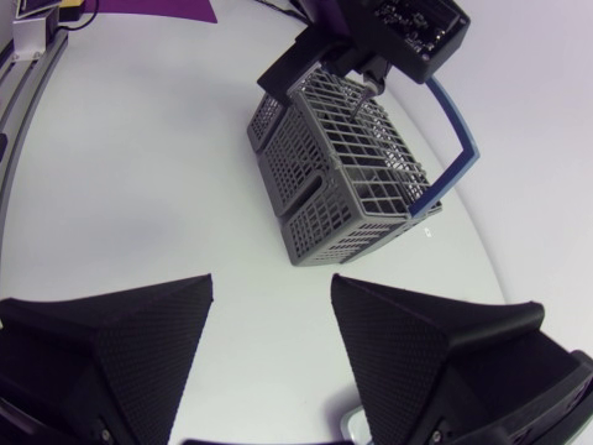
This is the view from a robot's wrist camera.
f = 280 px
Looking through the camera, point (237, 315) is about 24.8 cm away.
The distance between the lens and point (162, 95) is 33.5 cm.
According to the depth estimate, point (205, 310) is 10.7 cm from the camera.
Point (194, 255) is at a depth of 25.7 cm.
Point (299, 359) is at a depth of 25.5 cm.
